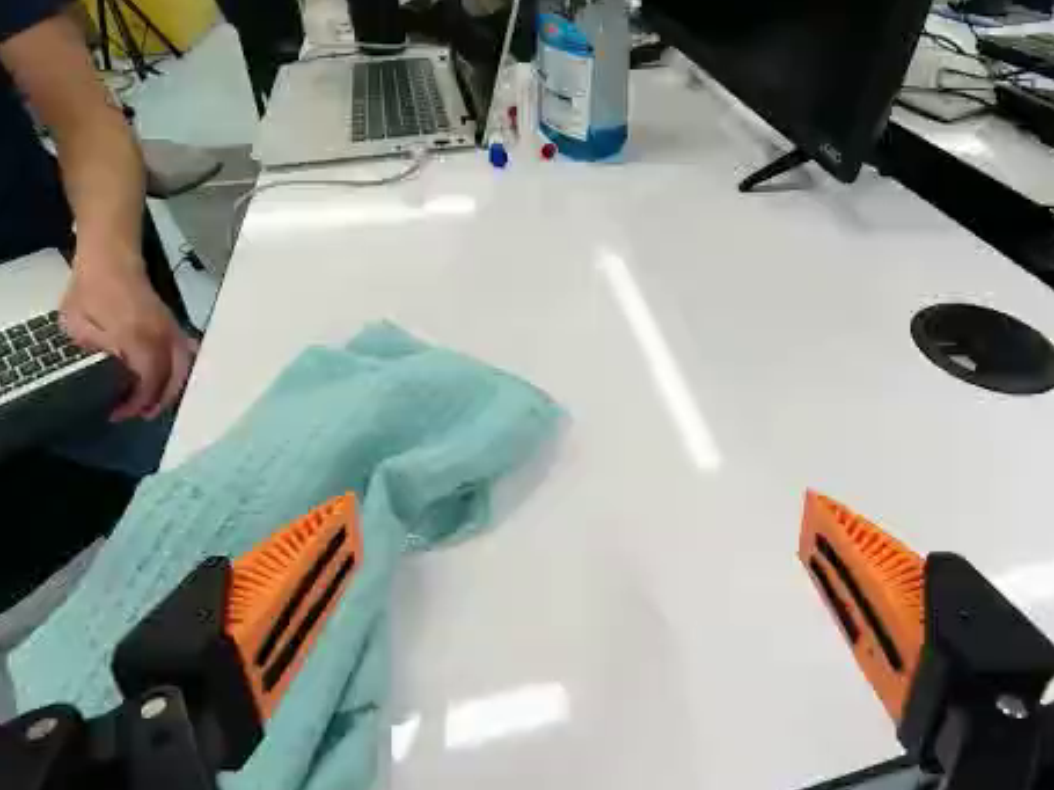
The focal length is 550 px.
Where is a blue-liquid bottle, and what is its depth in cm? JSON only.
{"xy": [582, 5], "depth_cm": 47.3}
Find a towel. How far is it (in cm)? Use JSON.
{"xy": [401, 422], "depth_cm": 26.0}
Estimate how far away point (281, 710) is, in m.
0.187
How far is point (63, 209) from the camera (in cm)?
62.7
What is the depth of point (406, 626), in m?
0.229
